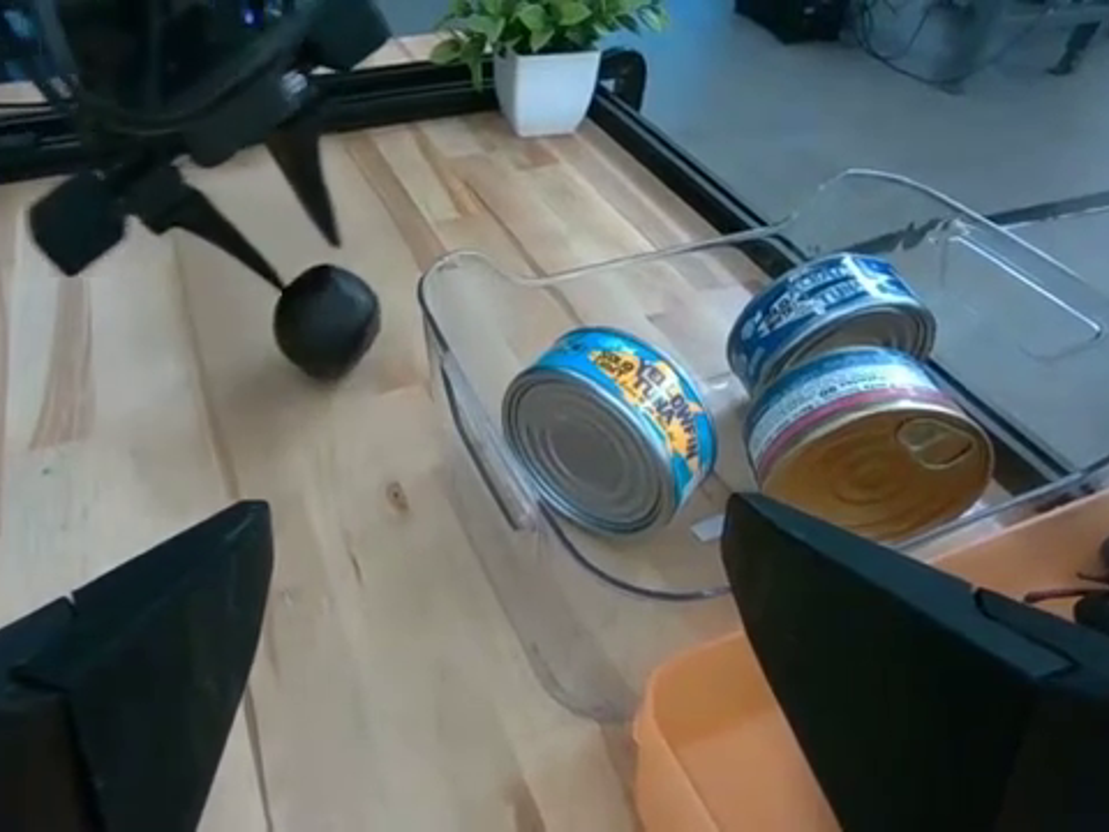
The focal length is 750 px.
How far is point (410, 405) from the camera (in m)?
0.389
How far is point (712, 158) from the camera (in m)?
2.361
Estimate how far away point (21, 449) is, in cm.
36.3
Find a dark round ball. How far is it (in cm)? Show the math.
Position in the image: (326, 313)
Edges: (288, 358), (363, 283)
Apparent size = √((363 − 288)² + (358 − 283)²) = 106 px
True size ≈ 5.3 cm
Depth = focal length × true size ÷ apparent size = 750 × 5.3 ÷ 106 = 37.5 cm
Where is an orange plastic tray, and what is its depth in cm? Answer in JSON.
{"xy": [728, 782], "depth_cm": 25.9}
